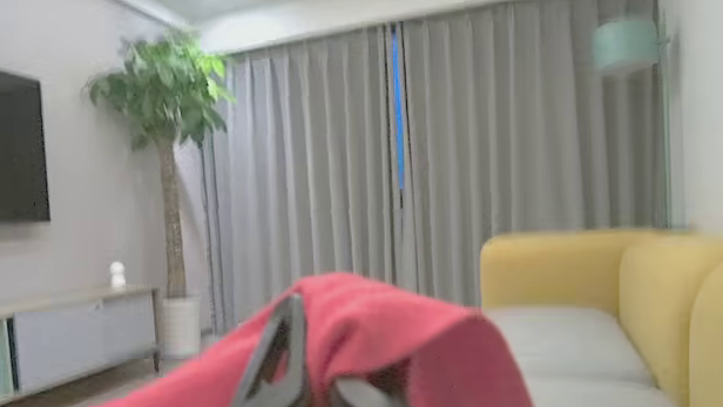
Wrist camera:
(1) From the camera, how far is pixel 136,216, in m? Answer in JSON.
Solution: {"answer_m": 3.38}
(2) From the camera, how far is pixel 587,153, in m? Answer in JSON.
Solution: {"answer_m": 3.37}
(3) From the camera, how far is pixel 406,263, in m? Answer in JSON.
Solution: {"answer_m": 3.66}
